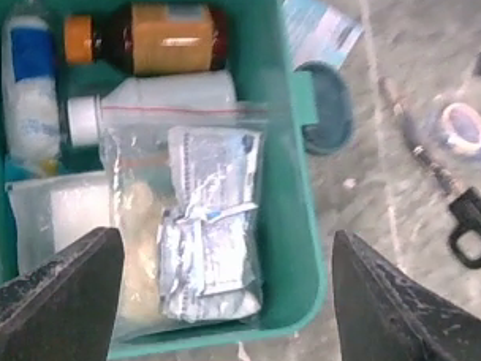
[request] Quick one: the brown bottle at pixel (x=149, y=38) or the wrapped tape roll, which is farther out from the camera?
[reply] wrapped tape roll
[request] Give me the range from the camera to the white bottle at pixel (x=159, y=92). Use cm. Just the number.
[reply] 36.8
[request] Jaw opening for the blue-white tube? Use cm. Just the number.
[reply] 2.8
